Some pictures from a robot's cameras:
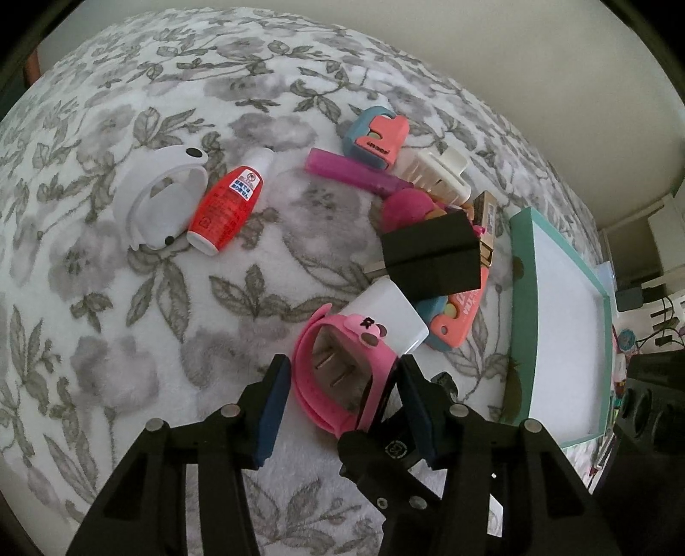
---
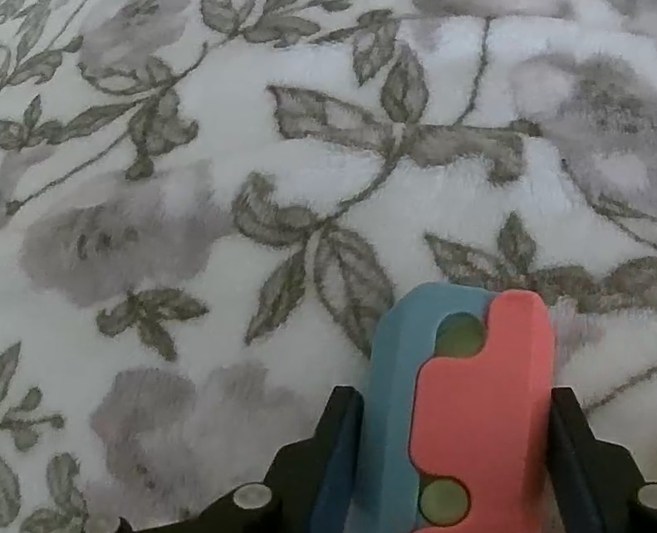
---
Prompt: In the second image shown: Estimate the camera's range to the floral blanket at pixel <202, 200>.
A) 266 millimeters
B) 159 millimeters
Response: B) 159 millimeters

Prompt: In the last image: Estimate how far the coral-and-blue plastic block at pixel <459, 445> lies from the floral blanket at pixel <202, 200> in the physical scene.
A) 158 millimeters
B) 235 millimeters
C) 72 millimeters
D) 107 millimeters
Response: D) 107 millimeters

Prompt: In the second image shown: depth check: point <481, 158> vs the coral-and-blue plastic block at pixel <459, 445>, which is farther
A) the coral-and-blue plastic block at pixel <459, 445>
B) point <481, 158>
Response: B) point <481, 158>

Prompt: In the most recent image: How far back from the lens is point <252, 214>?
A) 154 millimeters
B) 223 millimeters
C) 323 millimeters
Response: A) 154 millimeters

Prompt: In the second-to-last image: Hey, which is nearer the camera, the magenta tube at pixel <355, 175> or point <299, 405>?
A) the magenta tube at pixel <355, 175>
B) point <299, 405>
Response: B) point <299, 405>

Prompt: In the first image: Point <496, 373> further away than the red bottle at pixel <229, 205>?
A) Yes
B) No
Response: A) Yes

